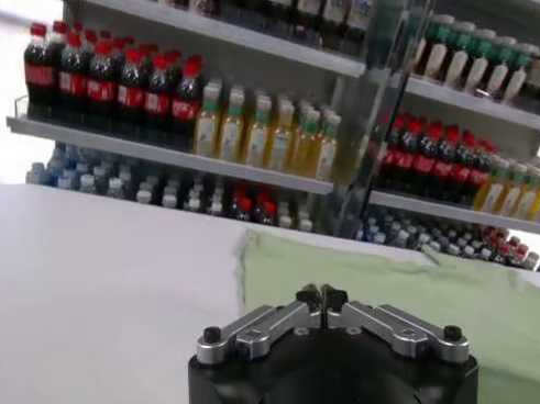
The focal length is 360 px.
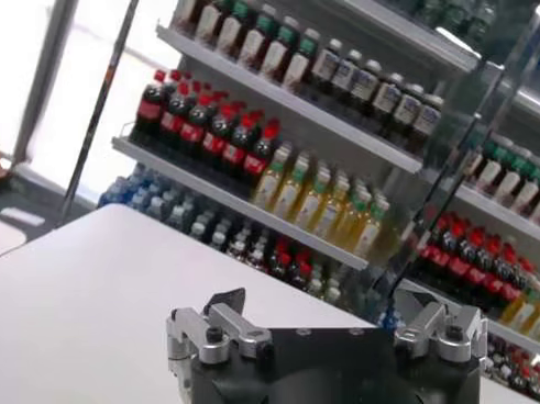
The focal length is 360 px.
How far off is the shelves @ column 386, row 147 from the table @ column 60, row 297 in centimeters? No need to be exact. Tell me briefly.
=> About 93 centimeters apart.
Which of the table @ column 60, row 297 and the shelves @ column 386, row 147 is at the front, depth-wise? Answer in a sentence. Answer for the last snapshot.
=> The table is nearer.
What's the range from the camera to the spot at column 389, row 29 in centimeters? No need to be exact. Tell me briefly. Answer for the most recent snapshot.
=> 108 centimeters, roughly.
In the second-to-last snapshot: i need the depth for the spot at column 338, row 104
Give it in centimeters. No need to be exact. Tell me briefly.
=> Approximately 128 centimeters.
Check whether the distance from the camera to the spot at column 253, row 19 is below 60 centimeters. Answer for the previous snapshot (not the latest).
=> no
